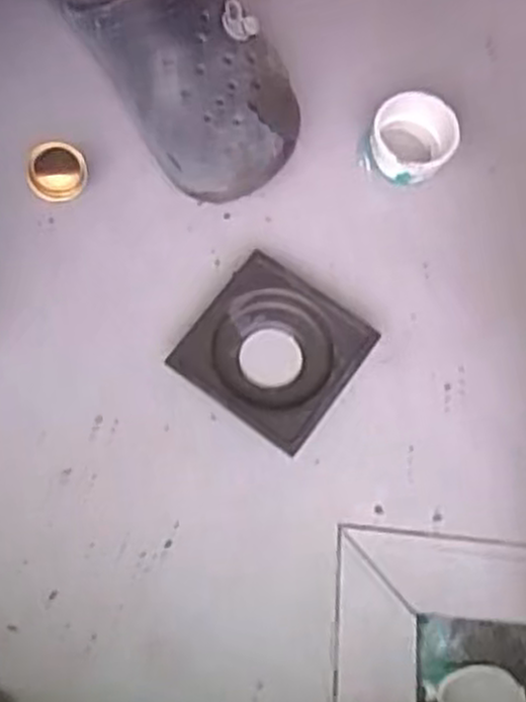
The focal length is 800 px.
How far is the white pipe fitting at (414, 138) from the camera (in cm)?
55.6
